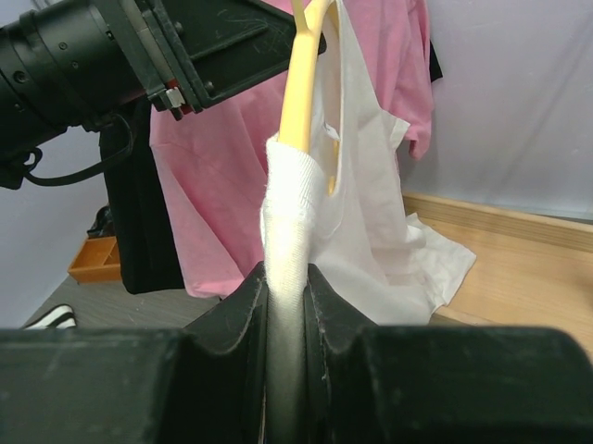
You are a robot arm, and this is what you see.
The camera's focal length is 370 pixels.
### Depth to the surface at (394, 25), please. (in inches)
18.1 inches

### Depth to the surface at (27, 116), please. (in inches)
7.4 inches

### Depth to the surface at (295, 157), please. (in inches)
4.8 inches

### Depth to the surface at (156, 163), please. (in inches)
13.1 inches

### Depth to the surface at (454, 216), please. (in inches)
26.3 inches

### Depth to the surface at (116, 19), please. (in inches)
6.7 inches

